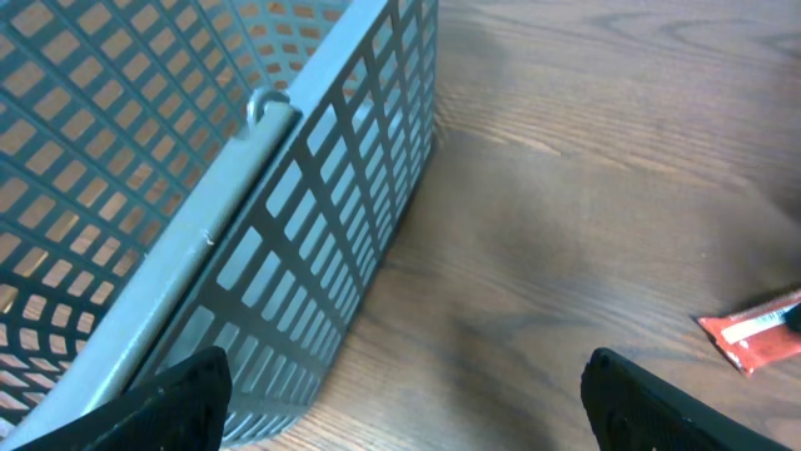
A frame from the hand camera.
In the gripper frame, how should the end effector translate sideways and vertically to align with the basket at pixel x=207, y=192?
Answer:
It's 6.0 cm left and 2.6 cm up.
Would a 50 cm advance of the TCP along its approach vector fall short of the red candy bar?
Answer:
No
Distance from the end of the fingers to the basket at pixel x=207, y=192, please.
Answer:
That's about 8.0 cm.
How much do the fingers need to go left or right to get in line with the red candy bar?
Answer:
For the red candy bar: 29.4 cm right.
